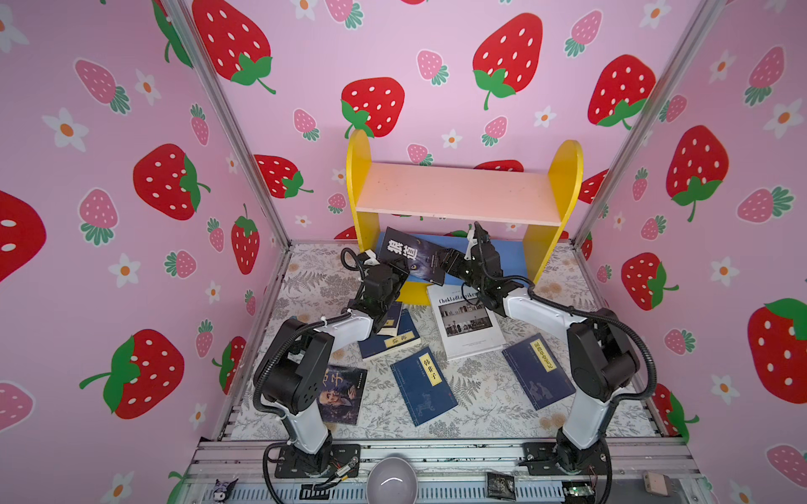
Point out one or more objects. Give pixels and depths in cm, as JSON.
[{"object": "yellow wooden bookshelf", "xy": [375, 190], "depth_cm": 79.3}, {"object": "navy book right side", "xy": [532, 361], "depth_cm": 90.6}]
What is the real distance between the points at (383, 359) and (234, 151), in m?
0.78
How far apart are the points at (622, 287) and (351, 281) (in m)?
0.92
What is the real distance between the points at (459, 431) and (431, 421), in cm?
7.6
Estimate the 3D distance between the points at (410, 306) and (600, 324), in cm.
61.3
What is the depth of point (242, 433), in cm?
79.8
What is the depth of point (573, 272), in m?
1.15
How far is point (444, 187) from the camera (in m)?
0.80
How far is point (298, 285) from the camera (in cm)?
110.9
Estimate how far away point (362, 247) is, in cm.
85.6
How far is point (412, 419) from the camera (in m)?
0.82
